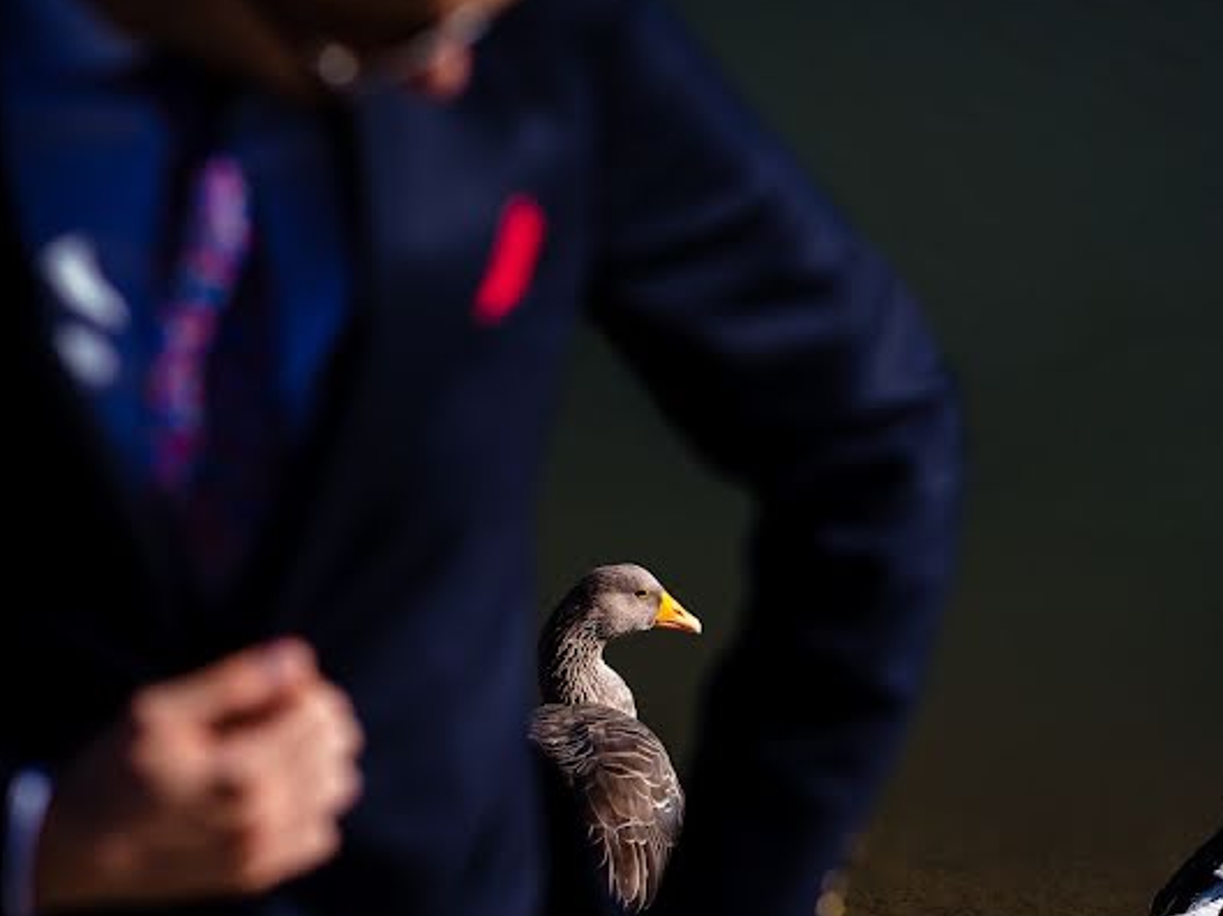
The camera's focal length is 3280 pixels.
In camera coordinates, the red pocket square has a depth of 5.9ft.
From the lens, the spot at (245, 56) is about 5.6ft away.
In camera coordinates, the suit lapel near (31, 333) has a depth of 5.5ft.
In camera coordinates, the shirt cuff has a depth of 5.6ft.
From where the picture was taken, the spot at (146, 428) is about 5.7ft away.
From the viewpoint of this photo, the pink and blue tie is 5.7ft away.
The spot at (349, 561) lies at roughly 5.9ft from the camera.
